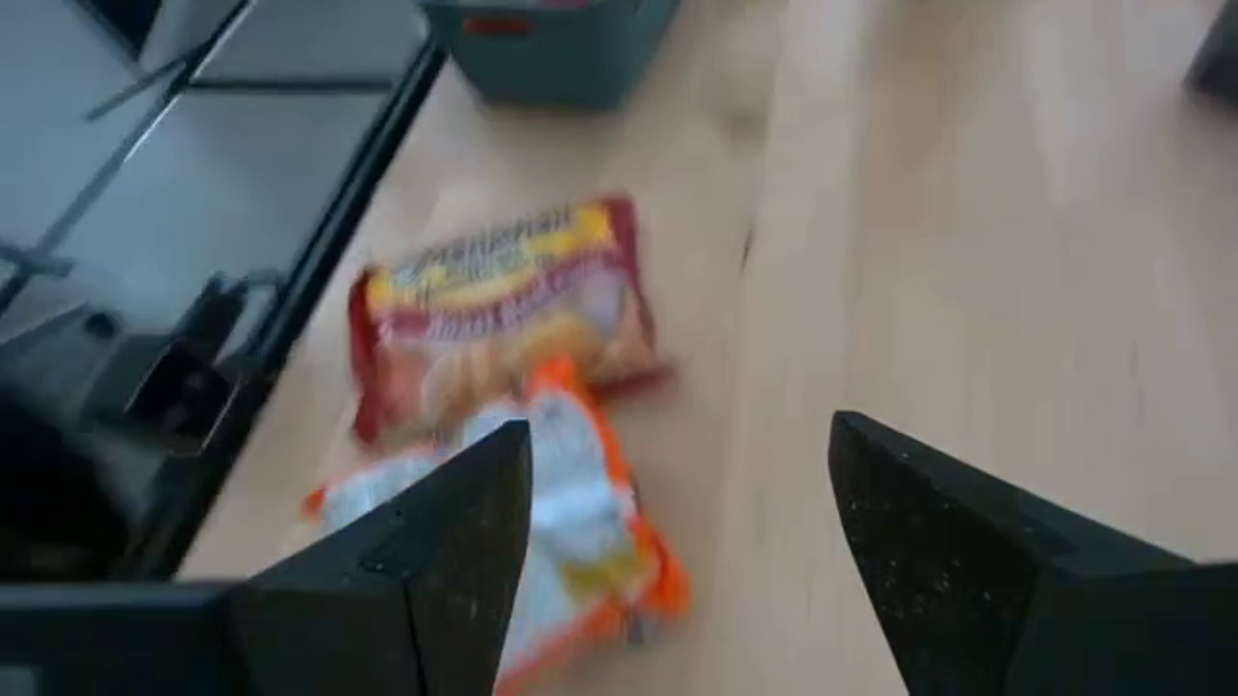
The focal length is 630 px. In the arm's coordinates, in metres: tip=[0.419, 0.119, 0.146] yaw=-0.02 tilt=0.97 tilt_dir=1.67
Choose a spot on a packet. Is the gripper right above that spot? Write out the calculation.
Packet: at (513, 296)
Spot straight below the gripper: (715, 627)
Offset right in the picture ≈ -0.079 m
Offset up in the picture ≈ 0.135 m
Picture right, in the arm's axes = (cos(yaw), sin(yaw)) = (cos(-0.02), sin(-0.02)) = (1.000, -0.020)
Picture up, in the arm's axes = (-sin(yaw), cos(yaw)) = (0.020, 1.000)
Move = offset right × picture right + offset up × picture up = -0.079 × (1.000, -0.020) + 0.135 × (0.020, 1.000) = (-0.076, 0.137) m
Goal = tip + move = (0.419, 0.119) + (-0.076, 0.137) = (0.343, 0.256) m
Distance to move = √((-0.076)² + 0.137²) = 0.157 m
Lined up (within 0.02 m)? 0.157 ≥ 0.02, so no
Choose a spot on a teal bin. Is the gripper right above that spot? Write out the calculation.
Teal bin: at (556, 55)
Spot straight below the gripper: (715, 627)
Offset right in the picture ≈ -0.063 m
Offset up in the picture ≈ 0.296 m
Picture right, in the arm's axes = (cos(yaw), sin(yaw)) = (cos(-0.02), sin(-0.02)) = (1.000, -0.020)
Picture up, in the arm's axes = (-sin(yaw), cos(yaw)) = (0.020, 1.000)
Move = offset right × picture right + offset up × picture up = -0.063 × (1.000, -0.020) + 0.296 × (0.020, 1.000) = (-0.057, 0.297) m
Goal = tip + move = (0.419, 0.119) + (-0.057, 0.297) = (0.362, 0.416) m
Distance to move = √((-0.057)² + 0.297²) = 0.302 m
Lined up (within 0.02 m)? 0.302 ≥ 0.02, so no
